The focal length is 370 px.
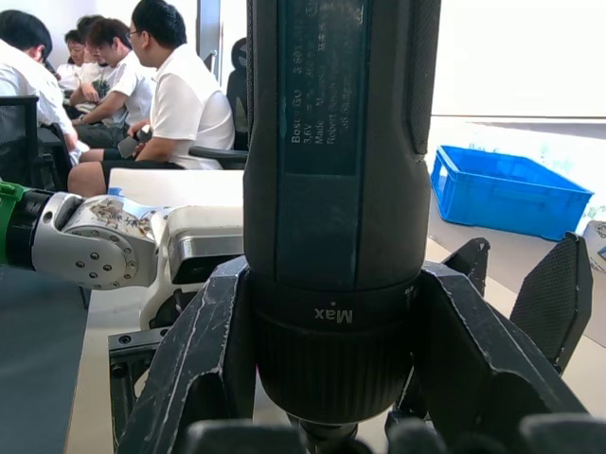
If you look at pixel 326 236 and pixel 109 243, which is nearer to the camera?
pixel 326 236

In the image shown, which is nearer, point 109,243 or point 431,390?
point 431,390

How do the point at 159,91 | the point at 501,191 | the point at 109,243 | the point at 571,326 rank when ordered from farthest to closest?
1. the point at 159,91
2. the point at 501,191
3. the point at 109,243
4. the point at 571,326

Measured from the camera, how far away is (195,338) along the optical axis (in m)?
0.062

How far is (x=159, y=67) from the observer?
1429 mm

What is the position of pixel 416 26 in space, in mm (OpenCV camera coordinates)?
(19, -34, 63)

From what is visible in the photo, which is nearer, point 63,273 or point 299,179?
point 299,179

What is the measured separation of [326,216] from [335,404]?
0.042m

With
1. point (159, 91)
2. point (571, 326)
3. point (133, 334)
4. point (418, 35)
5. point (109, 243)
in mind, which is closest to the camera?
point (418, 35)

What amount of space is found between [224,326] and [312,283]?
1.8 cm

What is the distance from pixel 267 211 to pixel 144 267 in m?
0.230

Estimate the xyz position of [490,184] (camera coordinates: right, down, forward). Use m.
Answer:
(0.282, -0.058, 0.554)

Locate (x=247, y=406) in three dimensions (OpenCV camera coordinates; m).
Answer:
(-0.011, 0.035, 0.071)

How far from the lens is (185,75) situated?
1.330 metres

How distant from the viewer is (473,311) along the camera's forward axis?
0.217ft

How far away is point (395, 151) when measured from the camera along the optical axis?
6.6cm

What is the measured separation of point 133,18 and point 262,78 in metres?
1.611

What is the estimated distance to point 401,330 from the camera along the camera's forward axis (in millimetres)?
77

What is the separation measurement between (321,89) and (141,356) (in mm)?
186

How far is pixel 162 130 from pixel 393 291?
1.401m

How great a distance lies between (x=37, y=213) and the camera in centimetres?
24.7

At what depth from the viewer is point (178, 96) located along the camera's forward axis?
1.312m

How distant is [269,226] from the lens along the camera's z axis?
0.070 metres
